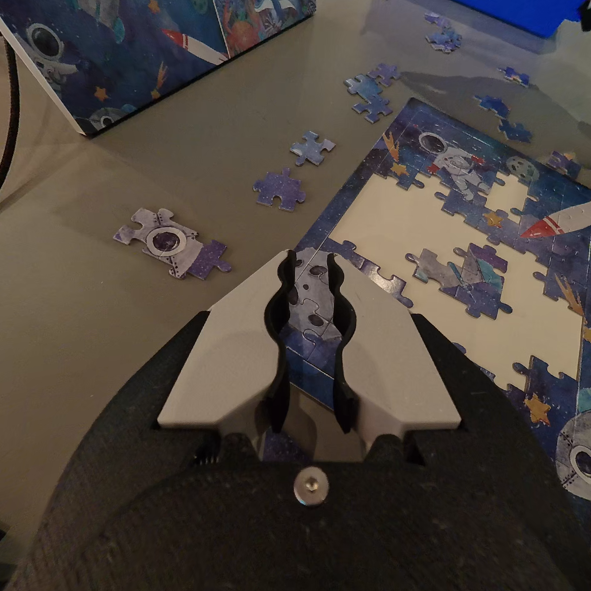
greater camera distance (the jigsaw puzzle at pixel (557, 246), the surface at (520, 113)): surface at (520, 113)
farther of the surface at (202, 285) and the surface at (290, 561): surface at (202, 285)
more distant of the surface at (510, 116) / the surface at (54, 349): surface at (510, 116)
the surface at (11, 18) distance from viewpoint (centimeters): 16.4
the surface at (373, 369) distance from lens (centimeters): 7.6
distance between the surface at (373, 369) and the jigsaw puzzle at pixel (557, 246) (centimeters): 25.3
